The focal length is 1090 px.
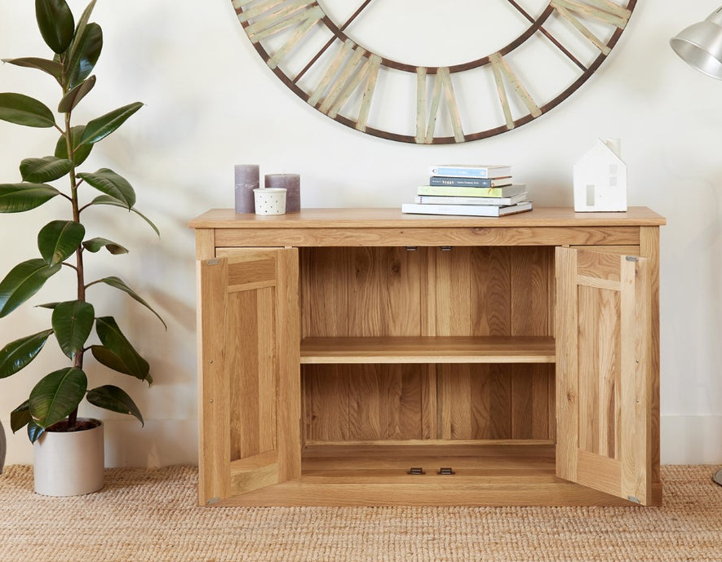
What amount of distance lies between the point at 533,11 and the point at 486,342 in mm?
1017

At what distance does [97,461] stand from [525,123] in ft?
5.39

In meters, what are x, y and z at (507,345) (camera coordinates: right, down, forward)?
(0.43, 0.19, 3.19)

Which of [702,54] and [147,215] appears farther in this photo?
[147,215]

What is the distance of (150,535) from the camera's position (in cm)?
284

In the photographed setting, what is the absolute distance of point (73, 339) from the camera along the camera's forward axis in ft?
9.85

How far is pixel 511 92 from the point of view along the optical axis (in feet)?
11.0

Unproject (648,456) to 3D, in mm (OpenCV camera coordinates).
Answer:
(764, 466, 2842)

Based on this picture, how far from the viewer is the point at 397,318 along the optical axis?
339cm

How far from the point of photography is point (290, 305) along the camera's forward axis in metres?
3.02

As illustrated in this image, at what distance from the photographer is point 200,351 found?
9.41 ft

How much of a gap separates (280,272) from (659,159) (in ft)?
4.10

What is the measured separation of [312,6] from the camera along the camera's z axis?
11.0ft

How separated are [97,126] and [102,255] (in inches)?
20.9

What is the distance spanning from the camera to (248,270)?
2926mm

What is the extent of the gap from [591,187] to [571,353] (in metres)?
0.47

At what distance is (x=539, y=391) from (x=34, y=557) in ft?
5.15

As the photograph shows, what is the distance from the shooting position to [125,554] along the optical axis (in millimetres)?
2700

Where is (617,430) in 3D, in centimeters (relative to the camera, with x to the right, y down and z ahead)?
(68, 40, 285)
